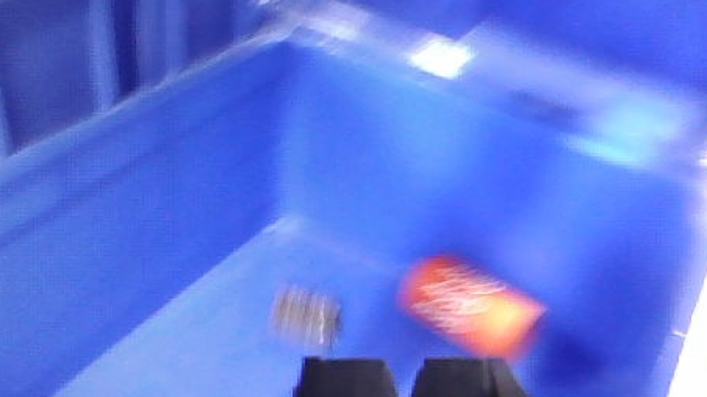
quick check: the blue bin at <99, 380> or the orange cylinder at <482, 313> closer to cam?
the blue bin
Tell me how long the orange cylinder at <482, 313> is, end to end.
10 cm
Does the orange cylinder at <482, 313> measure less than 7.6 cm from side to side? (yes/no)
yes
